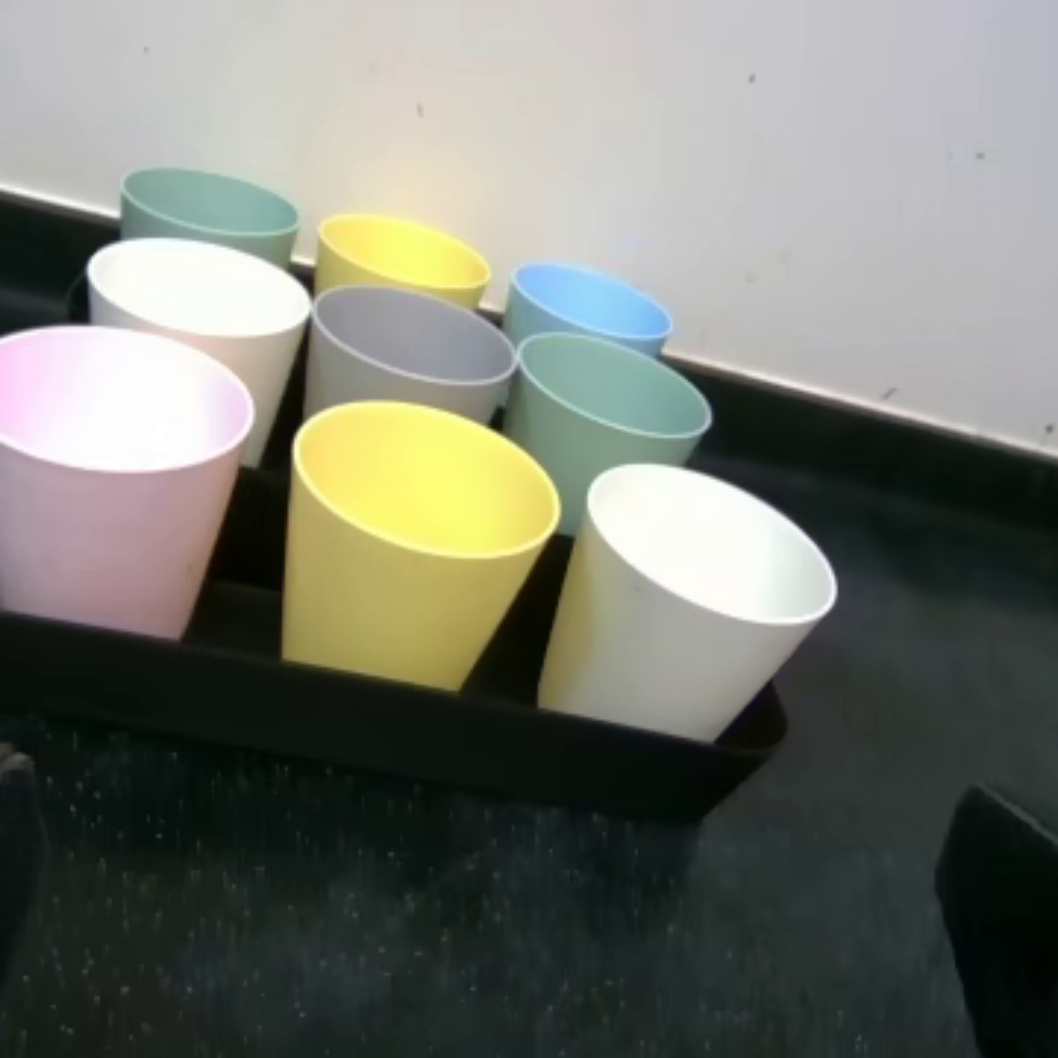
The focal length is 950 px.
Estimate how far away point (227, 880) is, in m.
0.269
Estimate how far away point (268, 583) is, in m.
0.366
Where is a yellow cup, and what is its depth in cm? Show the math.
Position in the image: (424, 501)
Edge pixels: (390, 678), (439, 412)
Apparent size = √((439 − 390)² + (678 − 412)²) = 270 px
Actual size ≈ 9.0 cm
Depth = focal length × actual size ÷ apparent size = 950 × 9.0 ÷ 270 = 31.7 cm
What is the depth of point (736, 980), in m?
0.288
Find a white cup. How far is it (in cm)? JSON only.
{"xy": [686, 553], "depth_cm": 34.4}
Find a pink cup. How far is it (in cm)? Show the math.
Position in the image: (104, 412)
Edge pixels: (68, 618), (116, 331)
Apparent size = √((116 − 68)² + (618 − 331)²) = 291 px
Actual size ≈ 9.1 cm
Depth = focal length × actual size ÷ apparent size = 950 × 9.1 ÷ 291 = 29.7 cm
